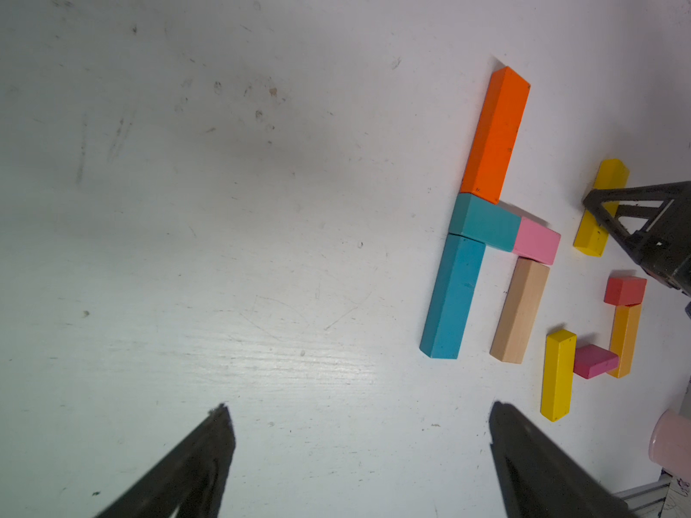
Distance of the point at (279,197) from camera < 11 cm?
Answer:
no
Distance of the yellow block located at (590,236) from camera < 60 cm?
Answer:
yes
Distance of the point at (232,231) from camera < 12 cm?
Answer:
no
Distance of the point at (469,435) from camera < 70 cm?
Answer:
yes
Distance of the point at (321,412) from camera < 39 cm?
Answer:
yes
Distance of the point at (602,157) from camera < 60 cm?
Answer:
yes
